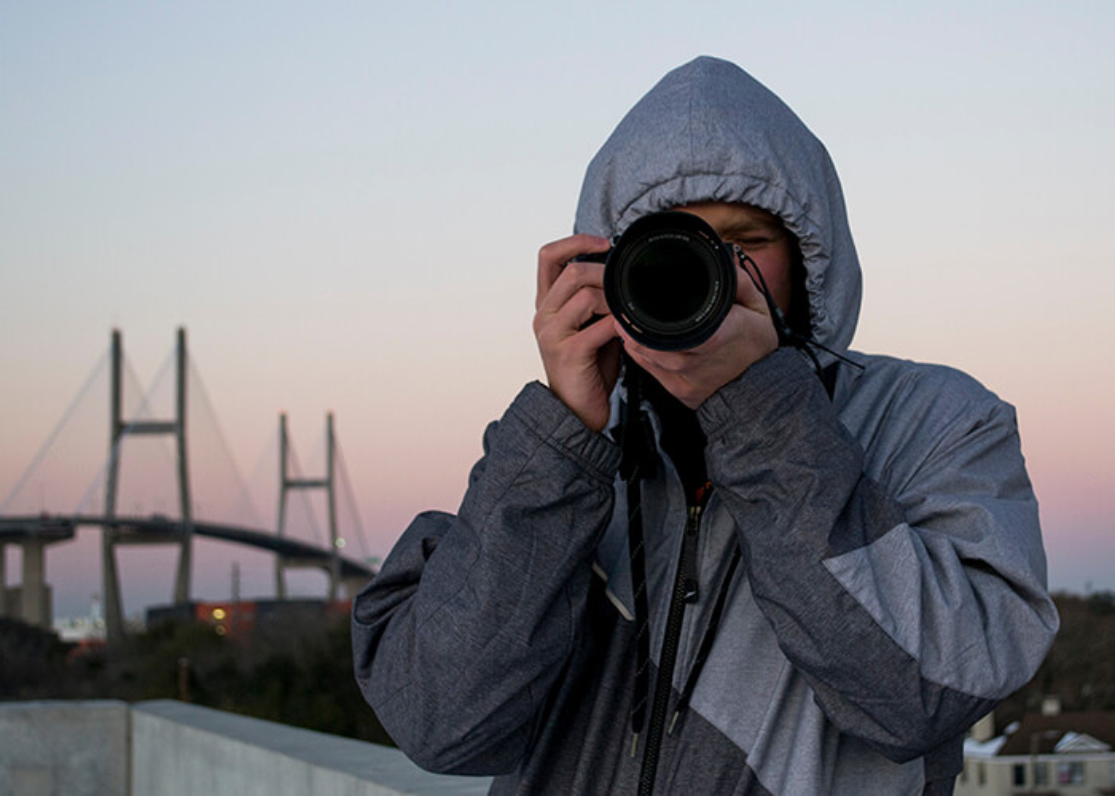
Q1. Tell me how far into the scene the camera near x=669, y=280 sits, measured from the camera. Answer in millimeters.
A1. Around 1273mm.

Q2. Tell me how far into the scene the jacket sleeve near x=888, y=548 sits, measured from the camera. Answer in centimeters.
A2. Around 126.0cm.

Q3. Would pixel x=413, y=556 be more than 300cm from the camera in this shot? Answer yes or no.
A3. No

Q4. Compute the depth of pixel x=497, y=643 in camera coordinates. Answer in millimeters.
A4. It's about 1322mm away.

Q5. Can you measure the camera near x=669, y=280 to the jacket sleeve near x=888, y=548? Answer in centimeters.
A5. Best guess: 21.7cm.

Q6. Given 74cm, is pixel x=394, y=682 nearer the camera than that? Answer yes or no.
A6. No

